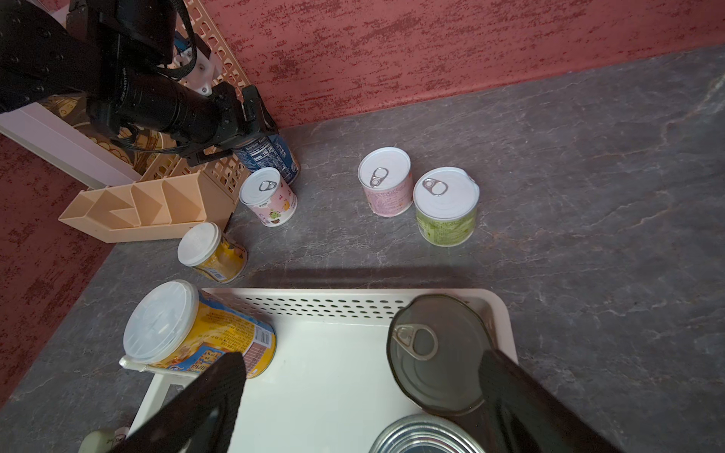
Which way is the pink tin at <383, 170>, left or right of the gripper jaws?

Aligning the TCP with the pink tin at <383, 170> requires a shift to the right.

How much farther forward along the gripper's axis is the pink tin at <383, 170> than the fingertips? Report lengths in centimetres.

Projected onto the approach axis, the distance from the fingertips to the pink tin at <383, 170> comes to 28.8 centimeters.

